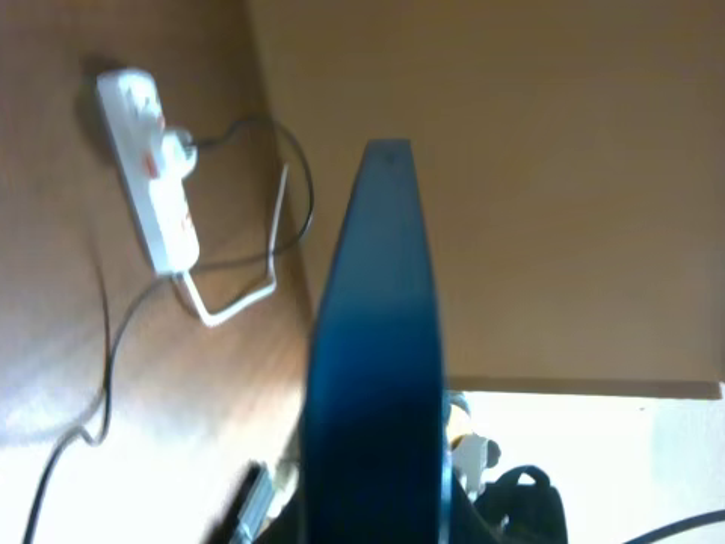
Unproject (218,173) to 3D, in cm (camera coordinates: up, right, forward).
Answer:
(13.7, -19.9, 69.3)

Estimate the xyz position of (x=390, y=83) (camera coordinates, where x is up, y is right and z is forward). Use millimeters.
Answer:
(309, 47, 805)

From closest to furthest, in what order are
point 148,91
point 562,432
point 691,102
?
point 148,91, point 691,102, point 562,432

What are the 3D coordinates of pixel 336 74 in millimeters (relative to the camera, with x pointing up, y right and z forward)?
(329, -43, 822)

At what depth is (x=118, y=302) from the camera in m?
0.498

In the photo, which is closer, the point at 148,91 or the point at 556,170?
the point at 148,91

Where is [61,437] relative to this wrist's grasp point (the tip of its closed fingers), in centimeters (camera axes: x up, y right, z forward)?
(-10.5, -25.7, 32.9)

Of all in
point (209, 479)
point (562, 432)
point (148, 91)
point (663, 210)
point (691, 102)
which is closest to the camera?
point (148, 91)

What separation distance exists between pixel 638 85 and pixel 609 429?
2.634 meters

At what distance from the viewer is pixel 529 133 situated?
780 millimetres

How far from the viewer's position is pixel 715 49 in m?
0.675

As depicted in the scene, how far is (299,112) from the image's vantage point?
33.99 inches

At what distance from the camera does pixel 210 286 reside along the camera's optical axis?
65.9 cm

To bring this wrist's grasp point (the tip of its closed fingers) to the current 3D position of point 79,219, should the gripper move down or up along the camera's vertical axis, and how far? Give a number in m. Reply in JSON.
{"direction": "up", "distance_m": 0.081}

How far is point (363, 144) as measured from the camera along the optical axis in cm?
85.5

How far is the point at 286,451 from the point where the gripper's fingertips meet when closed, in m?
0.822

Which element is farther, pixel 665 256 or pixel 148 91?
pixel 665 256

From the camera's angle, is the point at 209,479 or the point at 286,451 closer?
the point at 209,479

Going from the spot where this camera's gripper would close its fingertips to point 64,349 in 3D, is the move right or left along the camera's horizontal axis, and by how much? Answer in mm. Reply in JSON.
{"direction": "left", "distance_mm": 259}

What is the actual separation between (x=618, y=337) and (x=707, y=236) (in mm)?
233

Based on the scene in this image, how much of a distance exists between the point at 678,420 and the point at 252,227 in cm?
289.6

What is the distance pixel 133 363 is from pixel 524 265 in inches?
25.32

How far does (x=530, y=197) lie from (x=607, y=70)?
8.75 inches

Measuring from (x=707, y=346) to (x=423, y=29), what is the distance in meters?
0.745

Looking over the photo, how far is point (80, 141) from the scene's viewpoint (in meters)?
0.463

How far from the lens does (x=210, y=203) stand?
67.1 centimetres

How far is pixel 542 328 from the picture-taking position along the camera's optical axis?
0.910 m
